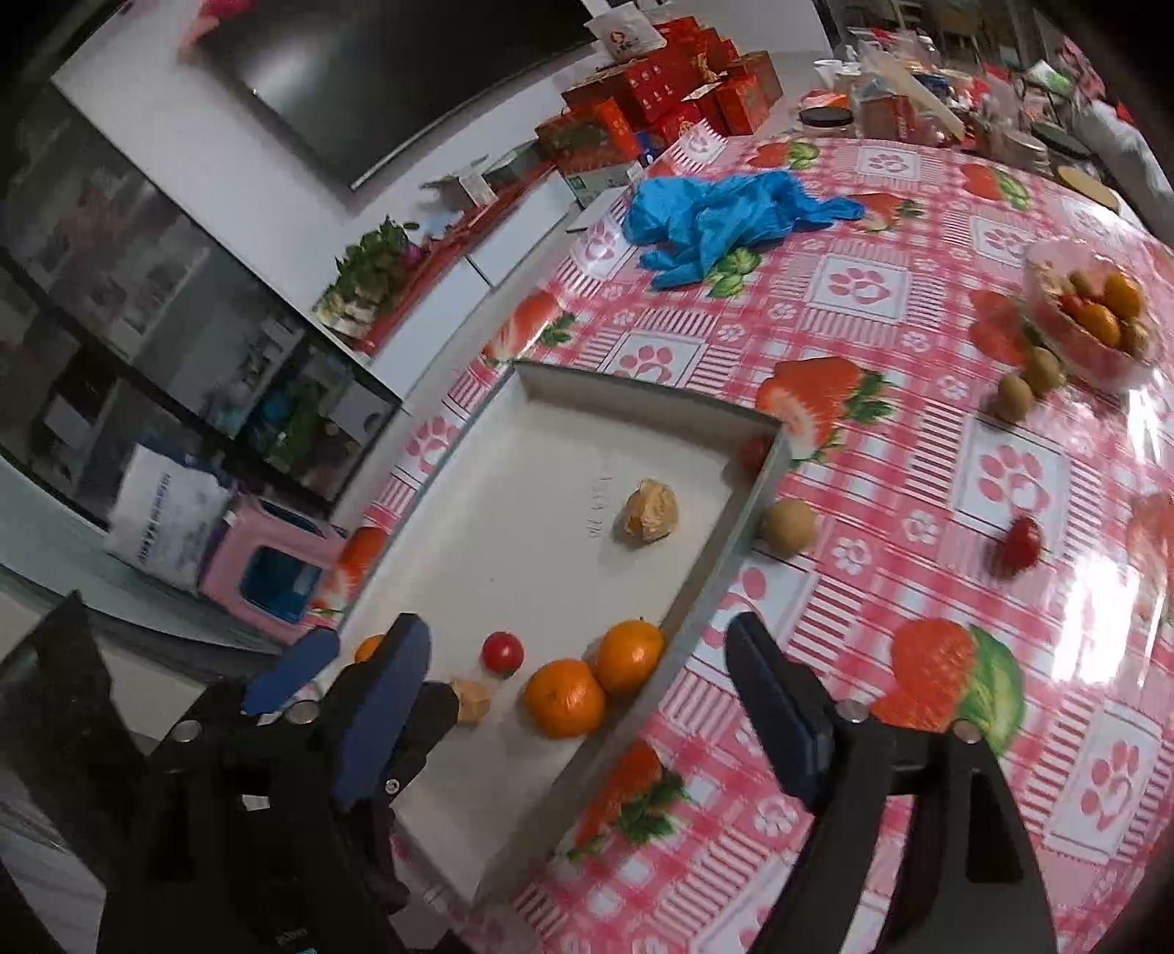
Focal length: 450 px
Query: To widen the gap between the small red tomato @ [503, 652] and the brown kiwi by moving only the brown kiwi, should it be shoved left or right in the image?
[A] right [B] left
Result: [A]
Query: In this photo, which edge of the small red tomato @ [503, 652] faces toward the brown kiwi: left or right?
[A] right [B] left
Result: [A]
